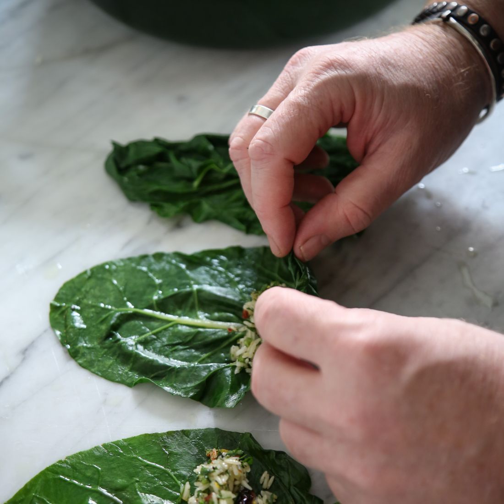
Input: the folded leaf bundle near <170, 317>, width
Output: 0.081 m.
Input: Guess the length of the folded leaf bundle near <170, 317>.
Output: 0.145 m.
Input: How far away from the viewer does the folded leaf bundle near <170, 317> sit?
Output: 0.457 m.
